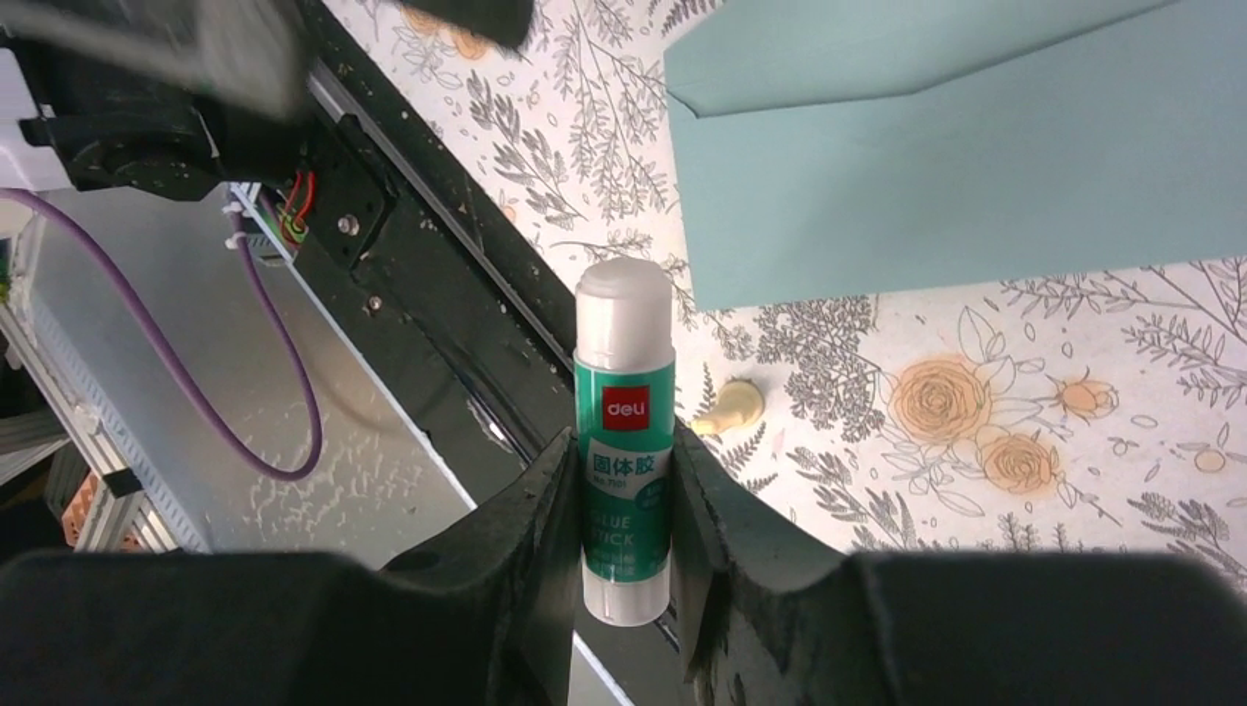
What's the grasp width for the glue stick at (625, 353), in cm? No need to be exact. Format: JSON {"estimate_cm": 2}
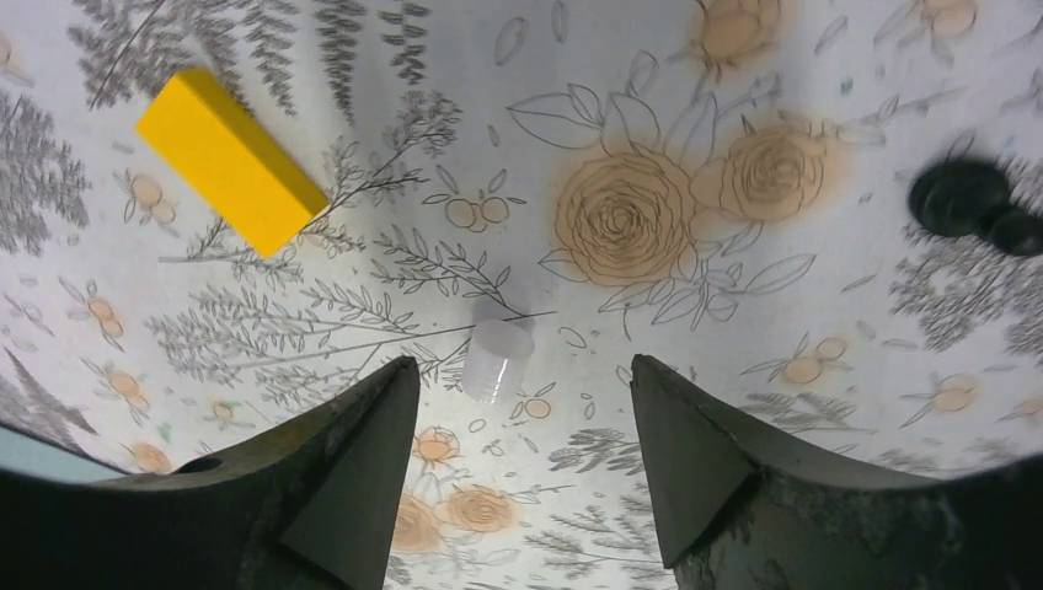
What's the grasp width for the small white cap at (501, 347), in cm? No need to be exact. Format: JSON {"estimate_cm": 2}
